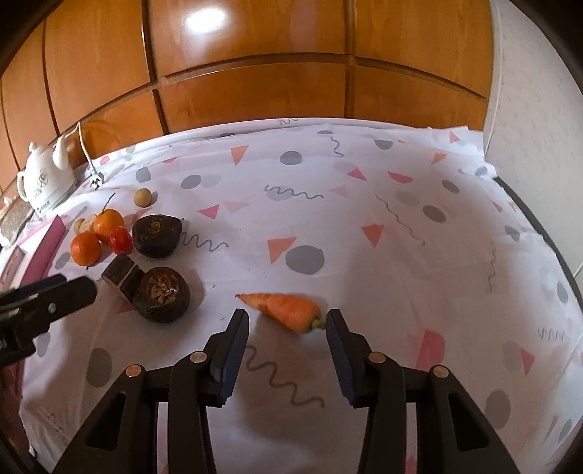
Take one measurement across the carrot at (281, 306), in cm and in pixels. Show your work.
Actual span: about 1.6 cm
Edge pixels: (276, 319), (286, 294)
Span in the image = sqrt((286 - 276)^2 + (319 - 294)^2) = 27 px
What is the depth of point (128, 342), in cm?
12.5
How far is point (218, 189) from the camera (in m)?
0.257
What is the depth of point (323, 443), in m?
0.084
